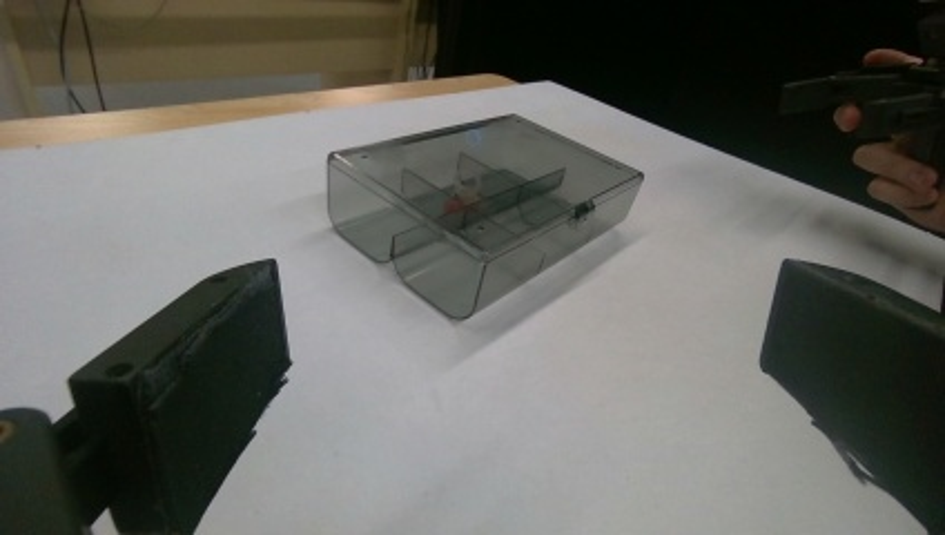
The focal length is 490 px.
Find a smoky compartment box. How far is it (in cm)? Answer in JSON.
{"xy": [464, 239], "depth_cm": 23.1}
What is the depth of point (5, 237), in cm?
24.5
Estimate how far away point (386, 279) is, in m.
0.273
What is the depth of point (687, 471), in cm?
20.7
